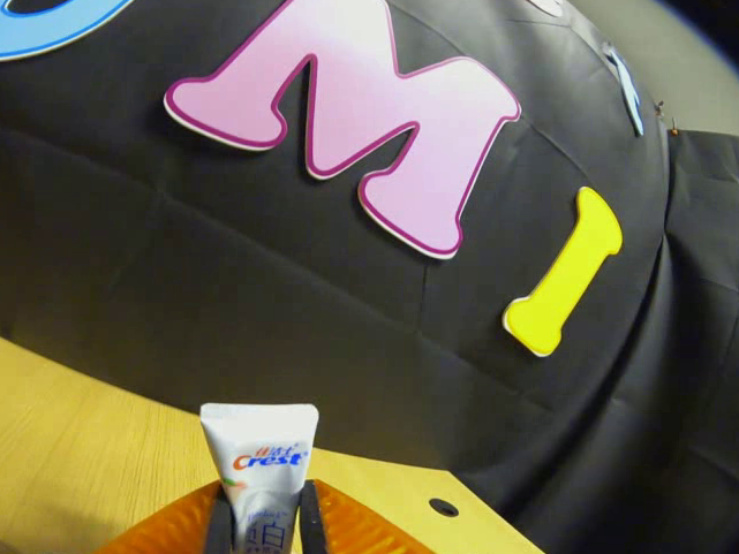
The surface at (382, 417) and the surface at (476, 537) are 265 millimeters apart.
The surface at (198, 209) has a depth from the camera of 317 millimeters.
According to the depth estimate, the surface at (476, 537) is 396 millimeters from the camera.
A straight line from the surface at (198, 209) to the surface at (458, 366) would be 397 millimeters long.
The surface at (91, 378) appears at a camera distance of 339 millimeters.
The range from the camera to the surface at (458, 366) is 493 millimeters.
